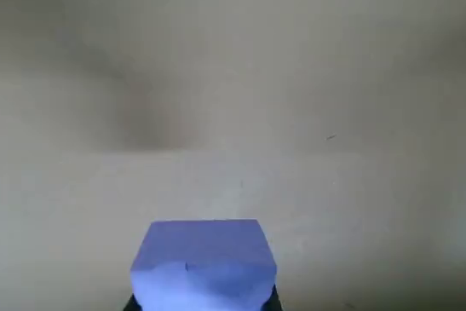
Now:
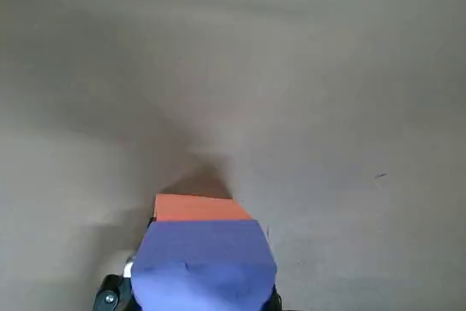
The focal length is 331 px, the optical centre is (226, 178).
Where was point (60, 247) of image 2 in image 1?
[74, 197]
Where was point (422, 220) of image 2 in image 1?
[368, 174]
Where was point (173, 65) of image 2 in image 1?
[160, 49]
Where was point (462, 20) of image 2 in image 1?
[392, 9]
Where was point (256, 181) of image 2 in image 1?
[230, 142]
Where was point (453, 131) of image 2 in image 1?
[390, 100]
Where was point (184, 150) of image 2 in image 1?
[171, 117]
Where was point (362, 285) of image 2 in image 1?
[321, 229]
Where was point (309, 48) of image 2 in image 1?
[269, 34]
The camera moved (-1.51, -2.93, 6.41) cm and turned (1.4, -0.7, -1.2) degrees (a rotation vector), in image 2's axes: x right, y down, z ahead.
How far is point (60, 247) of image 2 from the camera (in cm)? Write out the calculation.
Match in image 1: (74, 197)
Lens distortion: small
Corrected for the turn = (74, 197) rotated by (-1.4, 0.7, 1.2) degrees = (78, 202)
Parallax in y = 202 − 247 = -45 px
Pixels from centre = 202 − 178 = 24 px
Depth = (focal length × move down − pixels from centre × move ahead) / parallax = (331 × (-2.93) − 24 × 6.41) / (-45) = (-969.83 − 153.84) / (-45) = -1123.67 / (-45) = 25.0 cm
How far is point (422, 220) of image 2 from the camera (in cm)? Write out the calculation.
Match in image 1: (368, 174)
Lens distortion: small
Corrected for the turn = (368, 174) rotated by (-1.4, 0.7, 1.2) degrees = (373, 185)
Parallax in x = 373 − 422 = -49 px
Pixels from centre = 373 − 226 = 147 px
Depth = (focal length × move right − pixels from centre × move ahead) / parallax = (331 × (-1.51) − 147 × 6.41) / (-49) = (-499.81 − 942.27) / (-49) = -1442.08 / (-49) = 29.4 cm
